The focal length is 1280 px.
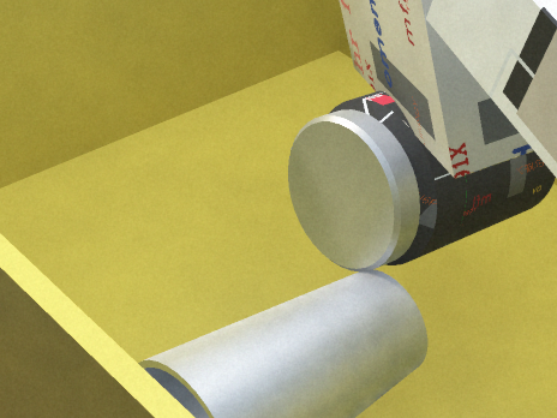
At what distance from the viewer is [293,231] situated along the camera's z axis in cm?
64.0

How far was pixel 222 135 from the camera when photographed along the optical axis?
703 mm

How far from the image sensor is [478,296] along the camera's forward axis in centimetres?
61.1

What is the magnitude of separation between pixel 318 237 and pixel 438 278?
9.4 cm

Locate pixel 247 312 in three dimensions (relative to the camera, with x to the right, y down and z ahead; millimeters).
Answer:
(-14, 48, 590)

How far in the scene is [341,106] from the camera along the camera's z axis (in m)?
0.543

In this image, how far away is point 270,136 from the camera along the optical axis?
0.705 m

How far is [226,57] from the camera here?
71.7cm

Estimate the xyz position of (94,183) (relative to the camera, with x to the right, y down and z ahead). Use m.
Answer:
(-0.095, -0.013, 0.660)

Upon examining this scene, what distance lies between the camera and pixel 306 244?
633 mm

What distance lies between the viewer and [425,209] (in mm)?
519

